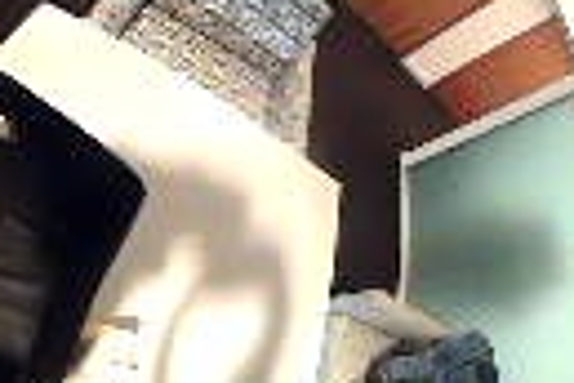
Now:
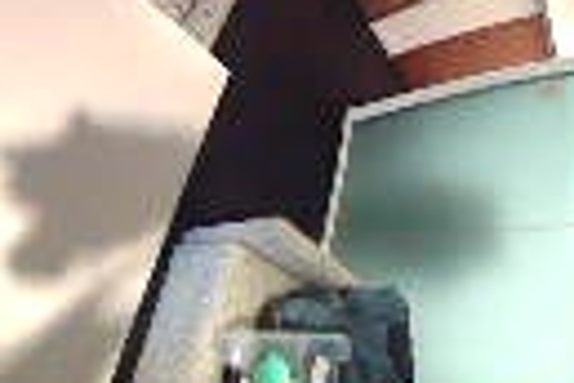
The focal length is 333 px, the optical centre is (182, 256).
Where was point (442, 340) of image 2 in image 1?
[517, 365]
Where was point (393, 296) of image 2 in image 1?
[478, 338]
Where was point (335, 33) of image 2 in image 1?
[375, 80]
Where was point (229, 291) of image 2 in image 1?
[340, 361]
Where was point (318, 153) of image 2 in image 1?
[381, 204]
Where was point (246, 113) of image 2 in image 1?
hidden
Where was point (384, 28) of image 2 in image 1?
[416, 63]
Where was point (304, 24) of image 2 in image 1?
[346, 79]
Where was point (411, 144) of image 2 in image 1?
[467, 181]
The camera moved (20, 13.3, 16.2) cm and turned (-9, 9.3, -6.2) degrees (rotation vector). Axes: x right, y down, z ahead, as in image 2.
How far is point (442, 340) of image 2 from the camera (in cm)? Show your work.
Same point in image 1: (517, 365)
Lens distortion: too large to triangulate
Depth ≈ 141.6 cm
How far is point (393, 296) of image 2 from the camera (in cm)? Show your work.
Same point in image 1: (478, 338)
Lens distortion: too large to triangulate
Depth ≈ 118.8 cm
